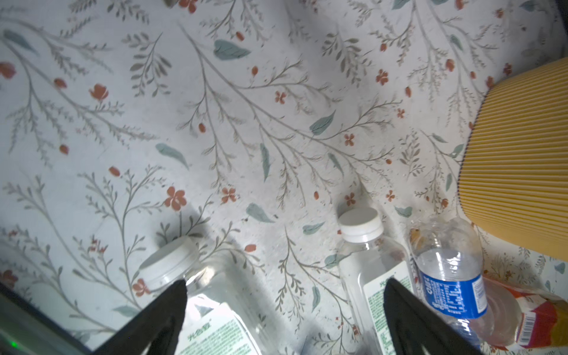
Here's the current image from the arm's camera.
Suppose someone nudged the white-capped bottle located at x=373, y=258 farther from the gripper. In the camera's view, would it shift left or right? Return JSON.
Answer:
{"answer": "right"}
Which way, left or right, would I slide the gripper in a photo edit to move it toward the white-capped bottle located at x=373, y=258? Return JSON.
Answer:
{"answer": "right"}
